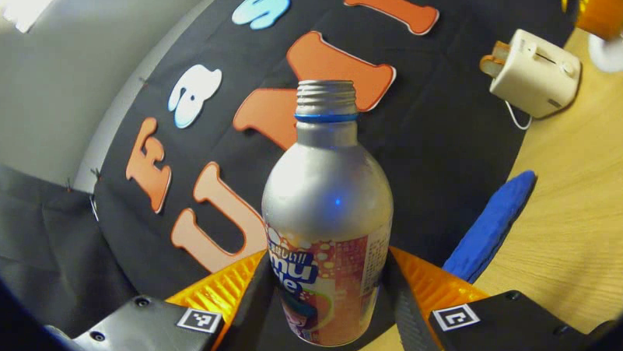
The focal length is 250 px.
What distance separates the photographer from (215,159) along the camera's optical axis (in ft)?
2.001

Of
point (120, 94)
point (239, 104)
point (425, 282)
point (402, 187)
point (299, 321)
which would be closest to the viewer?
point (425, 282)

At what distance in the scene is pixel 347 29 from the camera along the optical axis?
0.601 m

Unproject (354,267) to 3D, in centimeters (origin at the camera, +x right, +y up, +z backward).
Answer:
(1.8, -4.6, -10.2)

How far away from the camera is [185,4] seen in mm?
1047

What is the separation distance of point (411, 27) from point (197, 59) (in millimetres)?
722

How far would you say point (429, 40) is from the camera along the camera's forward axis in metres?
0.506

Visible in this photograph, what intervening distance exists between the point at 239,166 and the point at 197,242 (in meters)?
0.252

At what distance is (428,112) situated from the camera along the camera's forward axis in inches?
20.20

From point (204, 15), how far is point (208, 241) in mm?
1044

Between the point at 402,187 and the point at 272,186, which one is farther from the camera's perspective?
the point at 402,187

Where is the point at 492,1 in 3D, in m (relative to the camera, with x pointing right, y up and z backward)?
(0.475, 0.493, -0.358)

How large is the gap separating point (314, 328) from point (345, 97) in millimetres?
141

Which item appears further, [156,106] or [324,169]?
[156,106]

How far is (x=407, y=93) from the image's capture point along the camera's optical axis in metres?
0.533

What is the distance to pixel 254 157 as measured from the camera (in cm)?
58.5

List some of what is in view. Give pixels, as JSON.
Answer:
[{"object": "water bottle", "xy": [327, 209]}]

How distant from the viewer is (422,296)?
8.5cm
